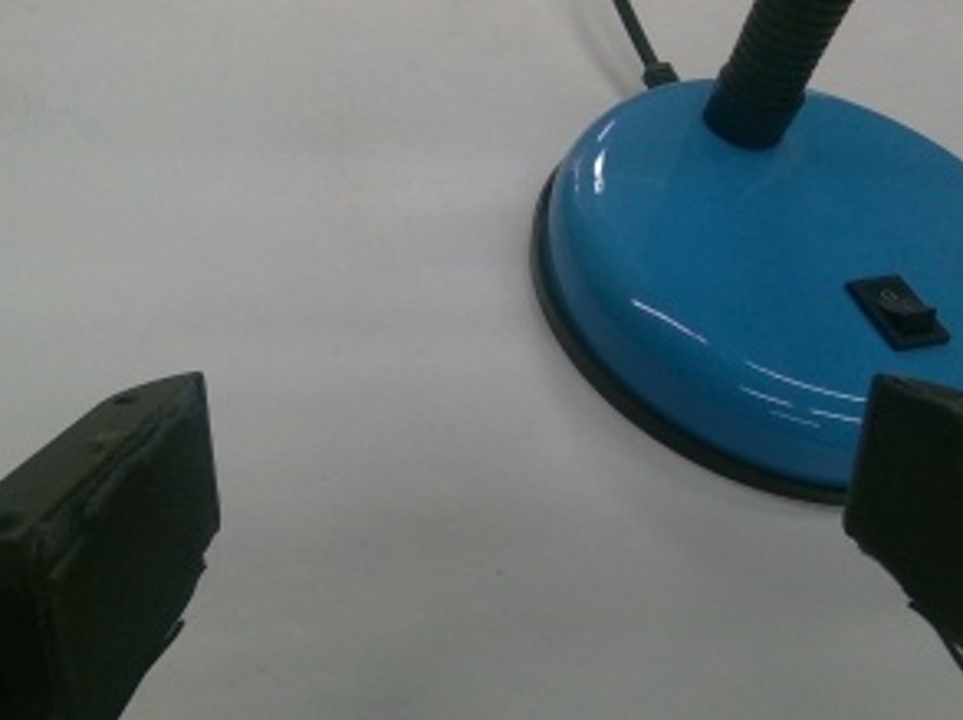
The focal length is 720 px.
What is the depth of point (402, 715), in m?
0.132
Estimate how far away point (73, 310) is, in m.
0.176
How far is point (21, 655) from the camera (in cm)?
6.1
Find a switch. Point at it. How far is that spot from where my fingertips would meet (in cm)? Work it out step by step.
Where the fingertips would meet: pixel (517, 442), depth ~ 11.4 cm
Switch: pixel (895, 310), depth ~ 16.6 cm
Forward = object depth - fingertip depth = 16.6 - 11.4 = 5.2 cm
Right of the fingertips ~ 9.3 cm
Down from the fingertips ~ -2.7 cm
Straight-line distance = sqrt(forward**2 + right**2 + down**2) = sqrt(5.2**2 + 9.3**2 + (-2.7)**2) = 11.0 cm
